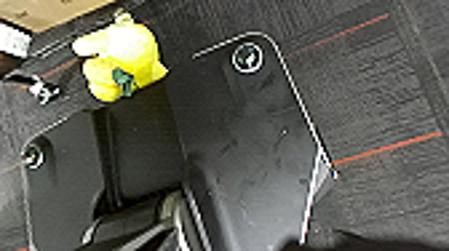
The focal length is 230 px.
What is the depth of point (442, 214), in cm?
58.4
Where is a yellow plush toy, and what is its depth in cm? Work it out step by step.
Position in the image: (124, 68)
Endpoints: (86, 75), (154, 39)
Size in the image = √((154 − 86)² + (75 − 39)²) = 77 px
Actual size ≈ 20.1 cm
Depth = focal length × actual size / size in the image = 230 × 20.1 / 77 = 60.0 cm
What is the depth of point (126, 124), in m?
0.544
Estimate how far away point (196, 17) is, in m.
0.765
